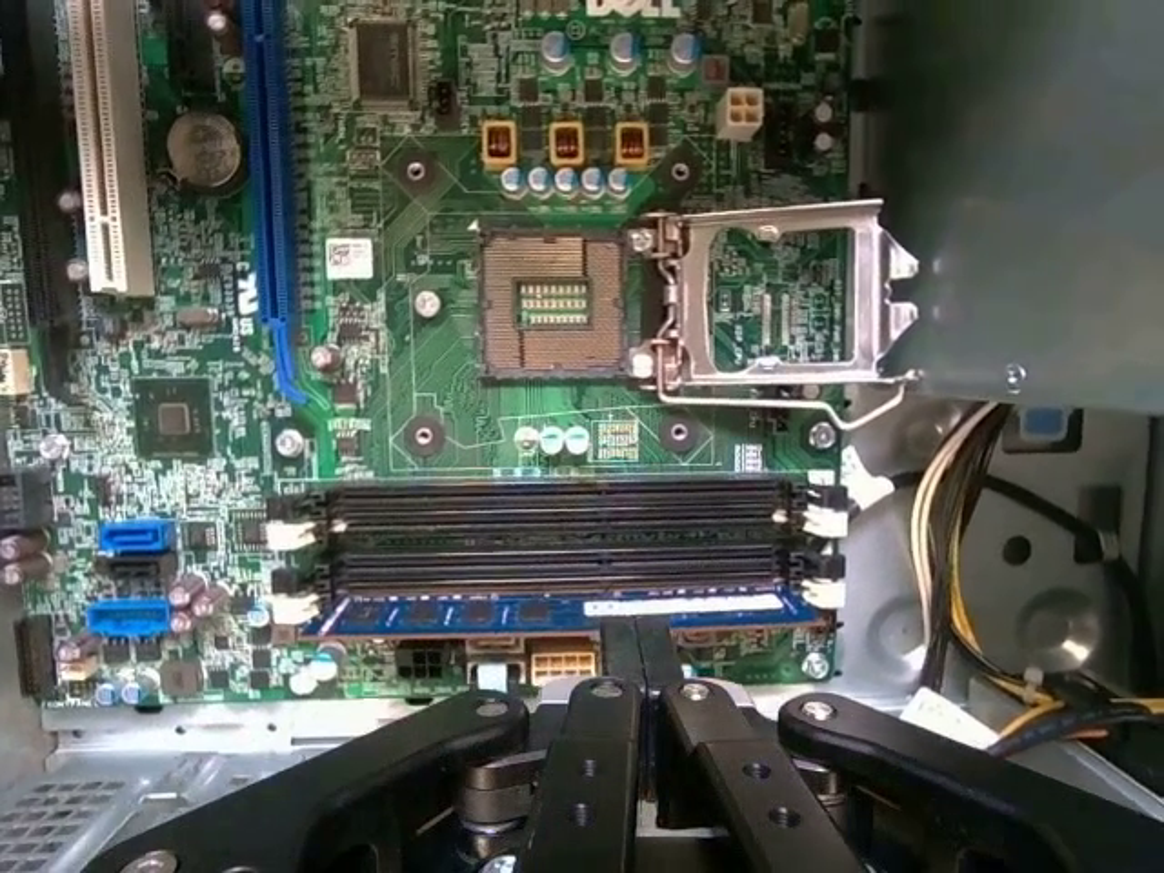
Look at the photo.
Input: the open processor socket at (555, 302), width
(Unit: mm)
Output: About 40 millimetres.
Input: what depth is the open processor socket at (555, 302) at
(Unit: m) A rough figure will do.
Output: About 0.21 metres.
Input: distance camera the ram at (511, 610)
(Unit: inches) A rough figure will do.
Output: About 8 inches.
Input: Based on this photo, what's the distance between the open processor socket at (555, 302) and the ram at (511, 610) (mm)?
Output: About 88 millimetres.
